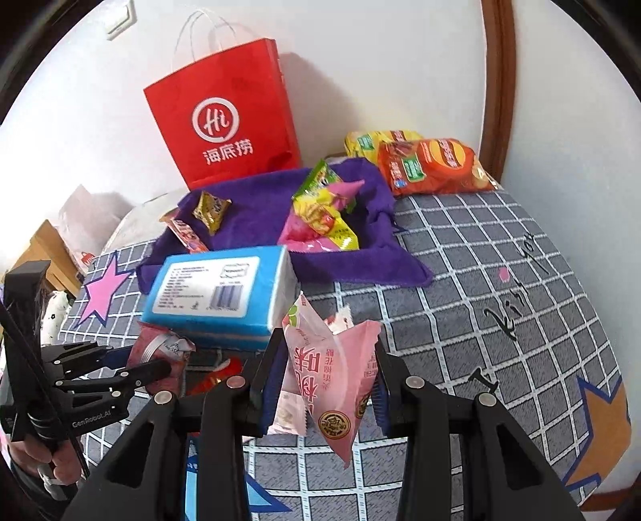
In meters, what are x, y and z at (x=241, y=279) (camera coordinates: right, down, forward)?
(-0.074, 0.005, 0.209)

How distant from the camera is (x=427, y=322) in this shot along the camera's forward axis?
0.218 metres

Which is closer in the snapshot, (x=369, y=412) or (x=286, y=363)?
(x=286, y=363)

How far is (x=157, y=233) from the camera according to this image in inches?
15.81

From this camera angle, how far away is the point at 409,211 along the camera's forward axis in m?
0.328

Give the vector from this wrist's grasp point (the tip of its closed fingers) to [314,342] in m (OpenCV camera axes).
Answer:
(-0.006, -0.007, -0.027)

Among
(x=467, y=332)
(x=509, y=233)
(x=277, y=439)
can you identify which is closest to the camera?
(x=277, y=439)

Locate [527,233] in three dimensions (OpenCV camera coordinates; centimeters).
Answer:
(30.3, -6.0, 27.4)

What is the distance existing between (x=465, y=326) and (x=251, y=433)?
0.698 ft

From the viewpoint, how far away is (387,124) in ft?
1.505

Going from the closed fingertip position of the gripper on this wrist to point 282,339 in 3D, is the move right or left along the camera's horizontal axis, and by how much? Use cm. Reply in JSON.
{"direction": "left", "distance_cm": 2.1}

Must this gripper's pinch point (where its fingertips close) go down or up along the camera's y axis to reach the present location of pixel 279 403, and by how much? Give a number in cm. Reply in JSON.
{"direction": "down", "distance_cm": 6.7}

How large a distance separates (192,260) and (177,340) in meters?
0.089

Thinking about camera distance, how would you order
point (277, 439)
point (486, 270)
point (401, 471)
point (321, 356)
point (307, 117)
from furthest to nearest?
point (307, 117), point (486, 270), point (277, 439), point (401, 471), point (321, 356)

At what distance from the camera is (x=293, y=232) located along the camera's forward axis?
0.967 feet

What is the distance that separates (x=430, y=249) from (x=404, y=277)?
0.065 m

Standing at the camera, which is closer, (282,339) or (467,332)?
(282,339)

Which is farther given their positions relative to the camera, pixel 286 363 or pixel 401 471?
pixel 401 471

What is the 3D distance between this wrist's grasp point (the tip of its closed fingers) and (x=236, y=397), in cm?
6.6

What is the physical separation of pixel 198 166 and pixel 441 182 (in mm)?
424

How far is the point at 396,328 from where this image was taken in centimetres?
22.2

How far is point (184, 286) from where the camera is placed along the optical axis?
216 mm

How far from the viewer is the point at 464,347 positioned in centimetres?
19.5

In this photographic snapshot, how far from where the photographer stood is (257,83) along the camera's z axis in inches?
11.17

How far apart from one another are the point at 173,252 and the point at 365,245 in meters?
0.286

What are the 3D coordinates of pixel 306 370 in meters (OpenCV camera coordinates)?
(-0.008, 0.042, 0.099)

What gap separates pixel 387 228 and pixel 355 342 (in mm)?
190
